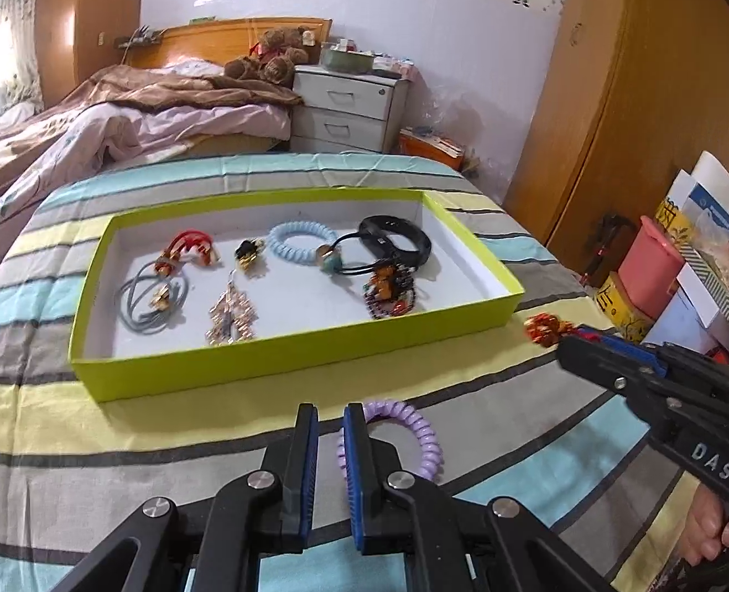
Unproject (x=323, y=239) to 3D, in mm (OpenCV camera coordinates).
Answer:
(-33, -46, 271)

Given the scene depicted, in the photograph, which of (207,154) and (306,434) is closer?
(306,434)

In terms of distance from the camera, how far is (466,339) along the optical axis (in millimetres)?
221

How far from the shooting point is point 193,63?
135.4 centimetres

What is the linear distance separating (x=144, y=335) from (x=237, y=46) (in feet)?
6.290

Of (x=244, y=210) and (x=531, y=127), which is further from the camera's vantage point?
(x=531, y=127)

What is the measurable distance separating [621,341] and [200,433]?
0.714 feet

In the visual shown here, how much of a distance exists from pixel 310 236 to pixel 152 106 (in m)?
0.887

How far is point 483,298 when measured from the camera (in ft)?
0.854

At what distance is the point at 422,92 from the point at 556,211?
91.6 centimetres

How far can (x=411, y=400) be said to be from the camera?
17.8cm

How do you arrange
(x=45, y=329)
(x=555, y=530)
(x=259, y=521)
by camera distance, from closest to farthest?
1. (x=259, y=521)
2. (x=555, y=530)
3. (x=45, y=329)

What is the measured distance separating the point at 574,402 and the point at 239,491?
0.733 ft

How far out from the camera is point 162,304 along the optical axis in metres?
0.175

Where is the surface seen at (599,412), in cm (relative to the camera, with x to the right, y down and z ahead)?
(17.4, 7.9, 19.4)

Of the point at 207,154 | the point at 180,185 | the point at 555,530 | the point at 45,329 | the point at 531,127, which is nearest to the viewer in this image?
the point at 555,530

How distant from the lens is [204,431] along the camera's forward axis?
0.456ft

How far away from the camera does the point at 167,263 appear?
20.8cm

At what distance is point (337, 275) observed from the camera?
24.0cm

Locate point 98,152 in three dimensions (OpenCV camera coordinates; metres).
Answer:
(-0.574, -0.339, 0.532)

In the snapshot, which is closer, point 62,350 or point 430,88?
point 62,350

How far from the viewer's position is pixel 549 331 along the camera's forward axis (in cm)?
14.4

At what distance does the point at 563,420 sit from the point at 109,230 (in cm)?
34.3
